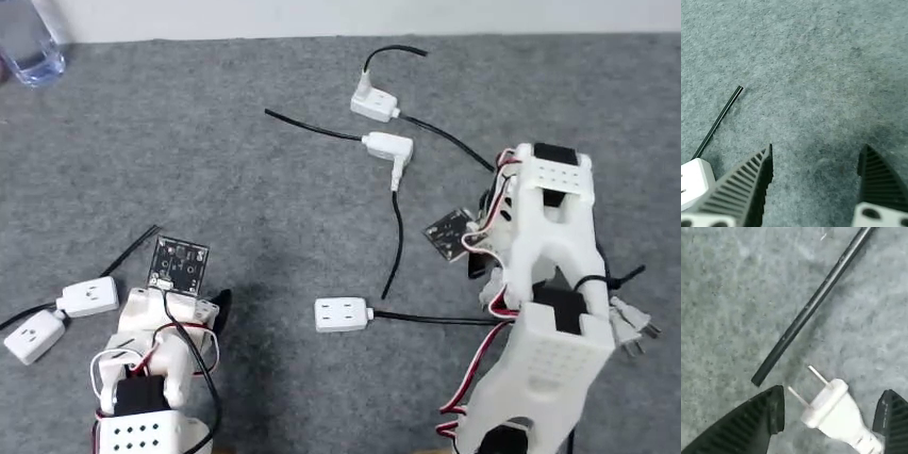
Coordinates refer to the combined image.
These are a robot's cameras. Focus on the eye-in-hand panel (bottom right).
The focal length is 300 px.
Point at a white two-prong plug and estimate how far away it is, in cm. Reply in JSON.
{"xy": [834, 412], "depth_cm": 13.9}
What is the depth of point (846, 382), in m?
0.147
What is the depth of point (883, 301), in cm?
13.3
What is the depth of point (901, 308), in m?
0.132
